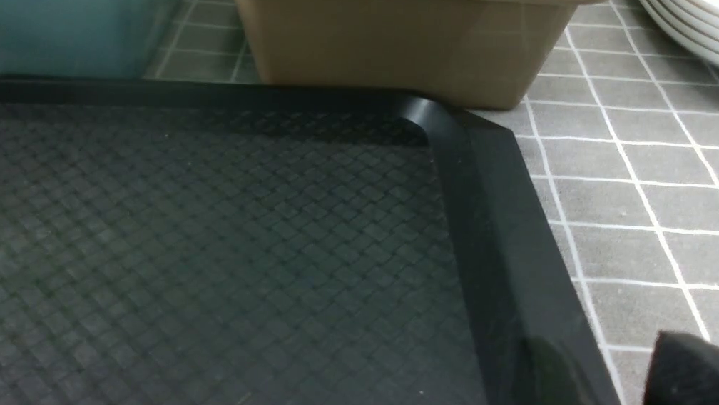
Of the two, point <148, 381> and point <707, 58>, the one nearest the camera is point <148, 381>.
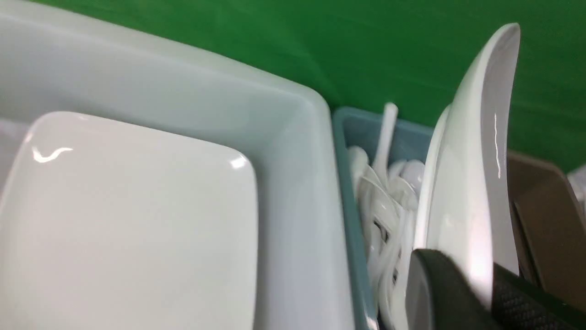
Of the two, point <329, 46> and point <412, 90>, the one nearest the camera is point <329, 46>.
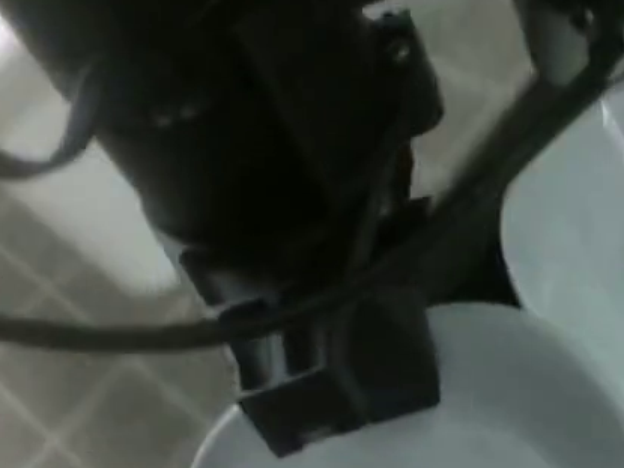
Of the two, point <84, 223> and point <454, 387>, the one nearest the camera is point <454, 387>.
